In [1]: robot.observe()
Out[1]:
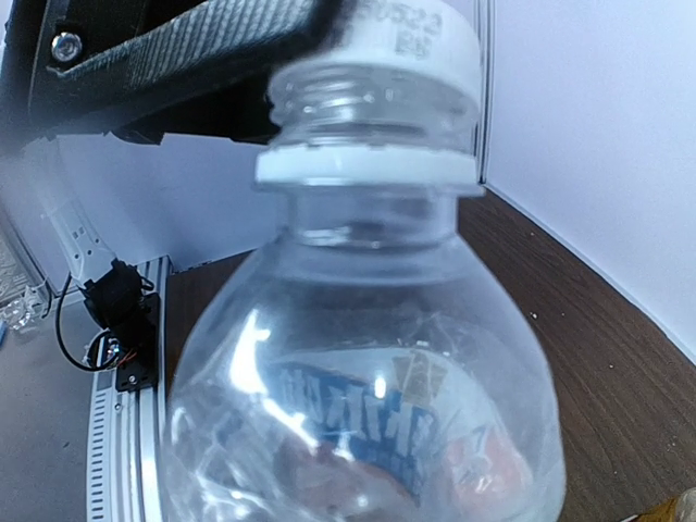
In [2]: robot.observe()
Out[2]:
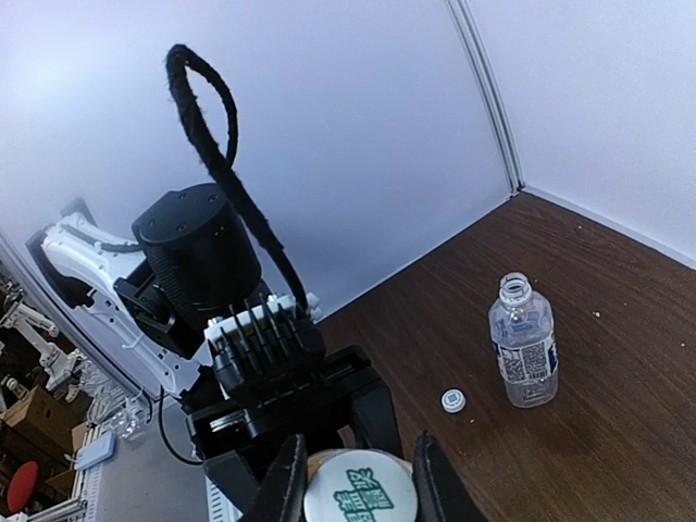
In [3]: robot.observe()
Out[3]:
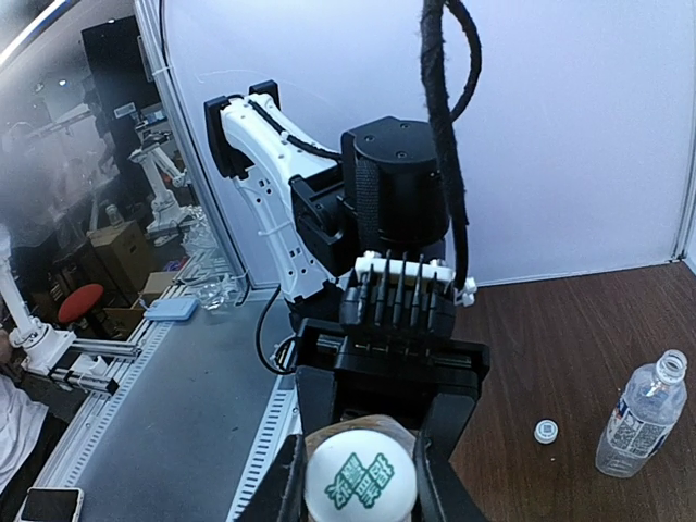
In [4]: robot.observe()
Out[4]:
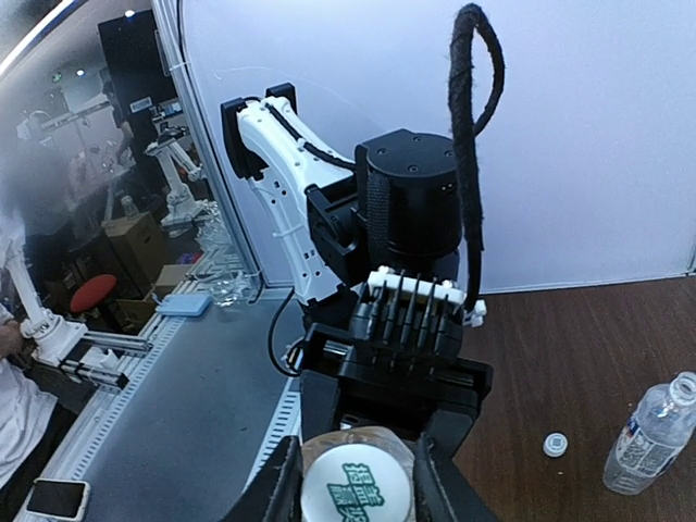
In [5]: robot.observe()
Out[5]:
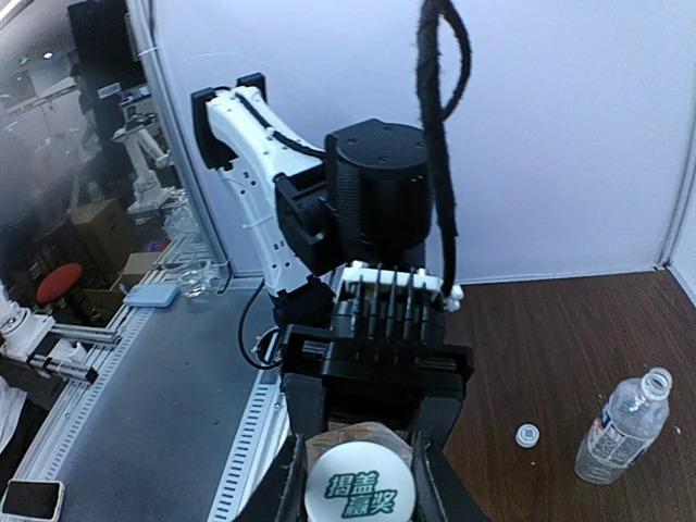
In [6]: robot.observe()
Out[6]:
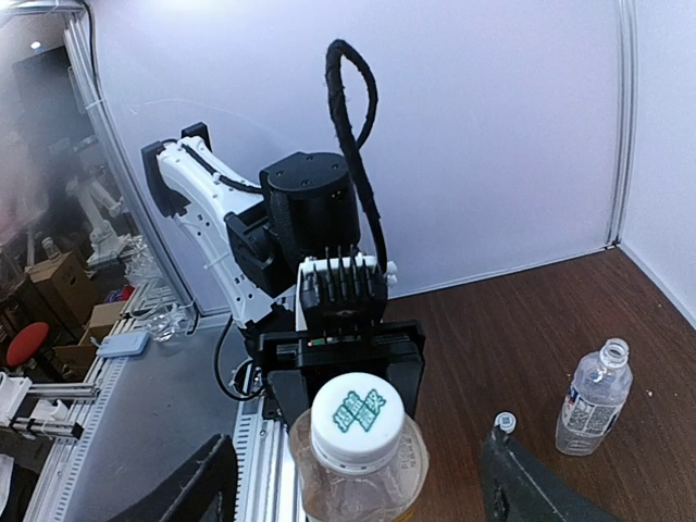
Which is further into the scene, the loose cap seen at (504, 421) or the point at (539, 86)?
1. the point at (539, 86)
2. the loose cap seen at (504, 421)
1.
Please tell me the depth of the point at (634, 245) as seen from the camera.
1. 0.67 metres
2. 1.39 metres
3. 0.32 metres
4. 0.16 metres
1.
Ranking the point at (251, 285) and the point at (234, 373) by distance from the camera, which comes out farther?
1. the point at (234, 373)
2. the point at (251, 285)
1.
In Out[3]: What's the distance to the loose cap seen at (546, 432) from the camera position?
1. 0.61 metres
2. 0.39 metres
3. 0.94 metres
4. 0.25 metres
2.
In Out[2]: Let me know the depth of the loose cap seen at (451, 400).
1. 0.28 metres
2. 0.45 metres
2.
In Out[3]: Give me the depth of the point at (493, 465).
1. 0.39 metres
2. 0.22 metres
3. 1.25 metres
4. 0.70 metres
1.
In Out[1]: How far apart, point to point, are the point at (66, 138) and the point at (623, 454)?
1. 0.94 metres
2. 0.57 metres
1.
